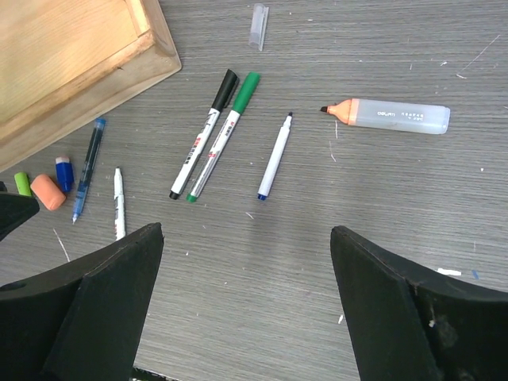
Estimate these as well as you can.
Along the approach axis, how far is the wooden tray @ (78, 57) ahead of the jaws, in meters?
Approx. 0.274 meters.

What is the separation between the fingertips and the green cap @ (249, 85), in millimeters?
Approx. 195 millimeters.

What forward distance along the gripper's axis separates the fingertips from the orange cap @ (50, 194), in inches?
Approx. 5.5 inches.

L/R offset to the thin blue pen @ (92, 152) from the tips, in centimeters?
Left by 17.5 centimeters.

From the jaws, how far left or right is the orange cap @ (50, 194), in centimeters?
Left by 22.2 centimeters.

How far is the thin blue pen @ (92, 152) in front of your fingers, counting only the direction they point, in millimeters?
Approx. 177 millimeters.

